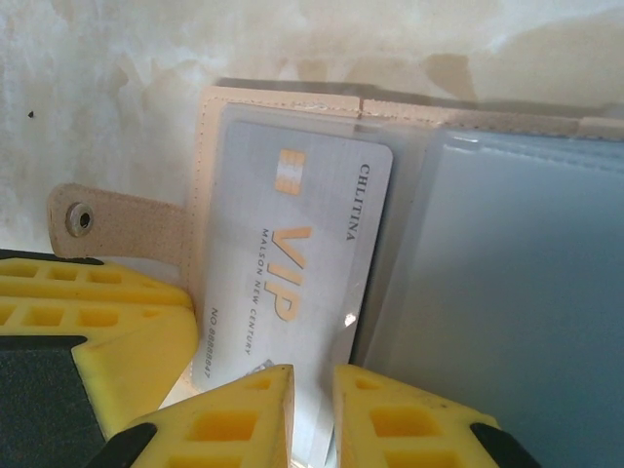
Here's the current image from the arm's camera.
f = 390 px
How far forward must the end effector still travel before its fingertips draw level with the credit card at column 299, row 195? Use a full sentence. Measured along the approach axis, the fingertips are short of the credit card at column 299, row 195 by 3.1 centimeters.
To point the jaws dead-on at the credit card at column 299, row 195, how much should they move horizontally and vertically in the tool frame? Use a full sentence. To center the credit card at column 299, row 195 on the tool axis, the gripper moves 0.4 centimeters left and 3.7 centimeters up.
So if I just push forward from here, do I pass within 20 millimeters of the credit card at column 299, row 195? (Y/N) N.
